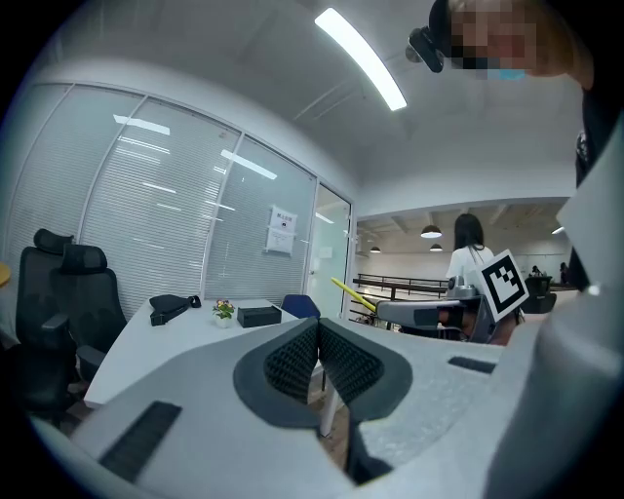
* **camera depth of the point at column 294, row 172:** 1.66 m
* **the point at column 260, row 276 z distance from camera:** 1.36 m
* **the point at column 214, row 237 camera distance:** 1.08 m
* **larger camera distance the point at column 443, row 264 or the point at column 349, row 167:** the point at column 443, row 264
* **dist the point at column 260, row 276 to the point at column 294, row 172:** 1.26 m
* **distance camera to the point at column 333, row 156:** 2.19 m
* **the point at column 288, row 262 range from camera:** 1.58 m
